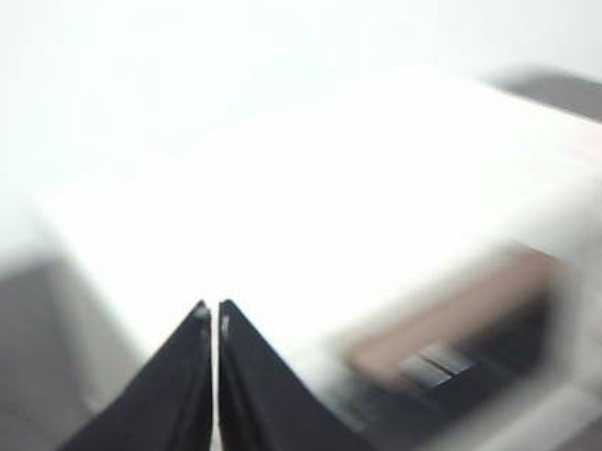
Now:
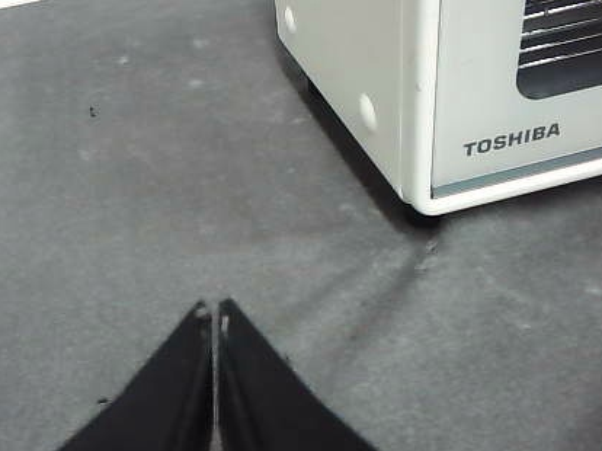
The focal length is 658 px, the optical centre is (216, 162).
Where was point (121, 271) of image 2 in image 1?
out of view
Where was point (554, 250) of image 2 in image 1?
out of view
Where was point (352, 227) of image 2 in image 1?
out of view
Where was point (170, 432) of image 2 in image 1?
on the gripper
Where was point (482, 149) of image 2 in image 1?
out of view
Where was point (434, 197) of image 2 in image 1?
out of view
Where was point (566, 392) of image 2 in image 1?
out of view
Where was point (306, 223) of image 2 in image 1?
out of view
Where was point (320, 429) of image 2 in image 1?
on the gripper
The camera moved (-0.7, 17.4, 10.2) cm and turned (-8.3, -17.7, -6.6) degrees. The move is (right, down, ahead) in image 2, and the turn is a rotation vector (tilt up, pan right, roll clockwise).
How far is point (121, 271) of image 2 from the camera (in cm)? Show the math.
Same point in image 1: out of view, so can't triangulate
Depth by eye ≈ 31.3 cm
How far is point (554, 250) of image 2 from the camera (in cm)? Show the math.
Same point in image 1: out of view, so can't triangulate
Depth by eye ≈ 28.5 cm
